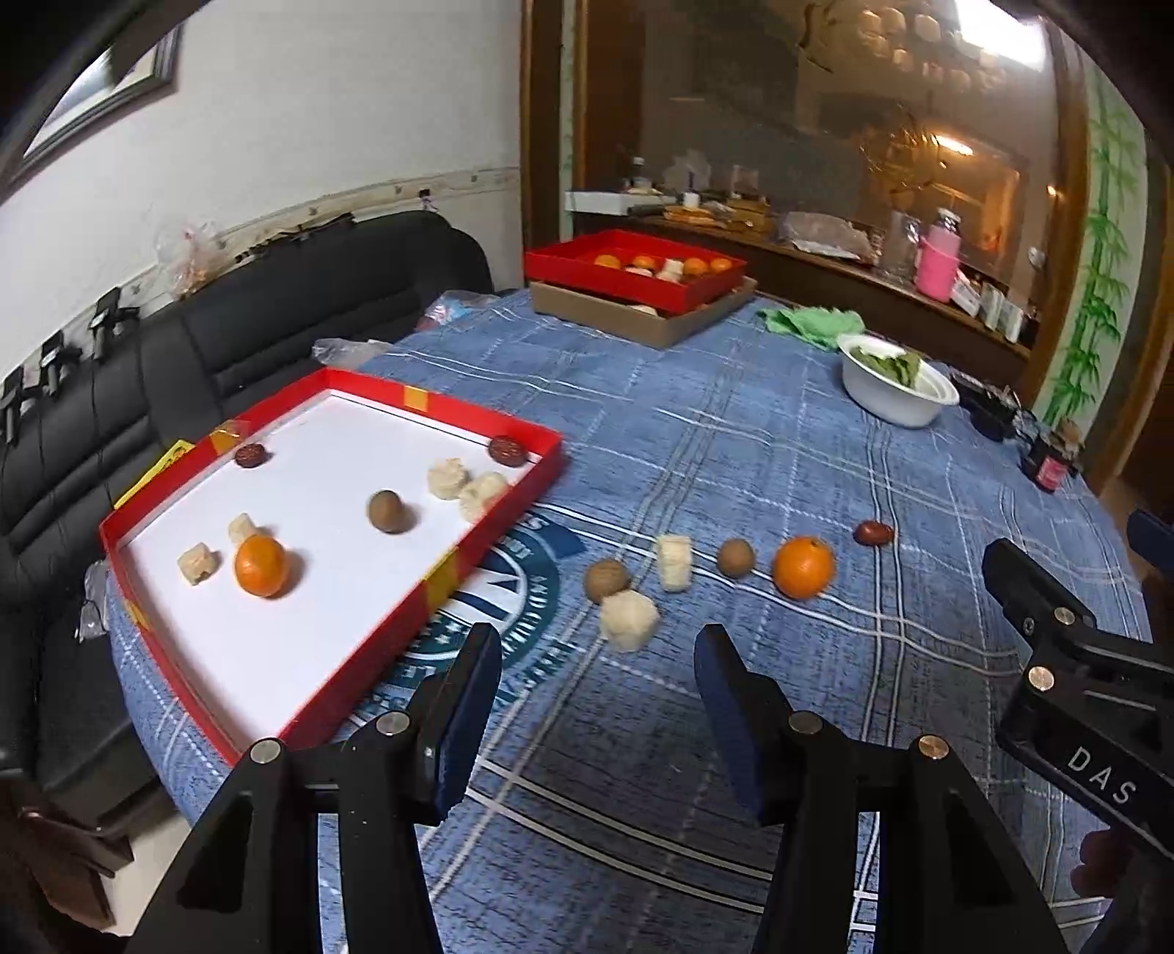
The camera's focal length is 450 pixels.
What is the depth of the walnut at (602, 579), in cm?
22.0
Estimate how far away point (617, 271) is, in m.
0.476
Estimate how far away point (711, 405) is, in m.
0.379
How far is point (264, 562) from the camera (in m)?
0.190
